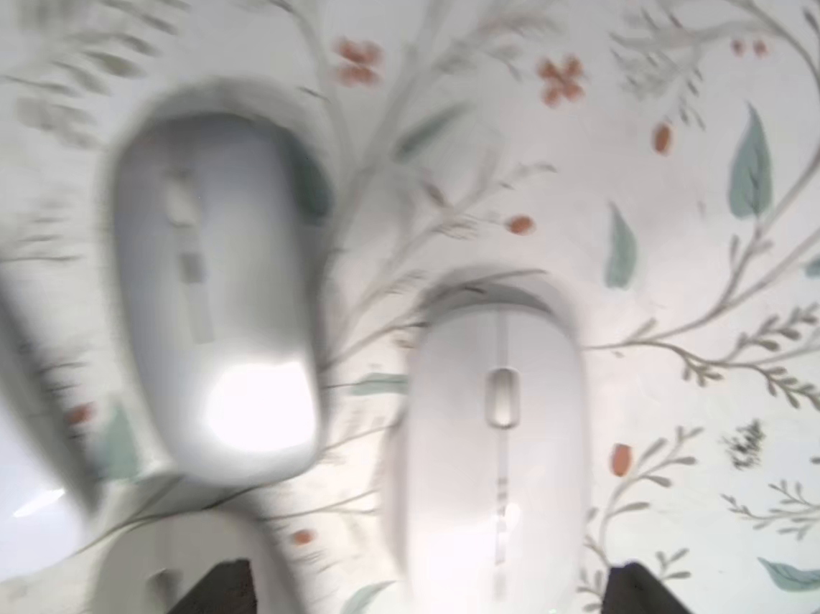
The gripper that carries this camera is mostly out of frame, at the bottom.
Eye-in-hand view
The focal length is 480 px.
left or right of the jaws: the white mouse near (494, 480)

right

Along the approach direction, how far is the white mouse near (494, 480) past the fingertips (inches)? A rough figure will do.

2

